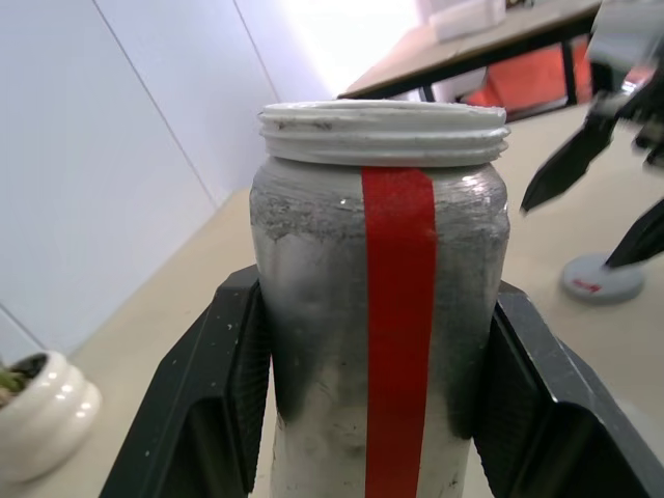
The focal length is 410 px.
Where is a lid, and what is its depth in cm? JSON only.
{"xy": [335, 132], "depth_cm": 5.9}
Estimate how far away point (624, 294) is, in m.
0.259
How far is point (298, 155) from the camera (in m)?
0.063
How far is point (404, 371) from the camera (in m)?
0.065
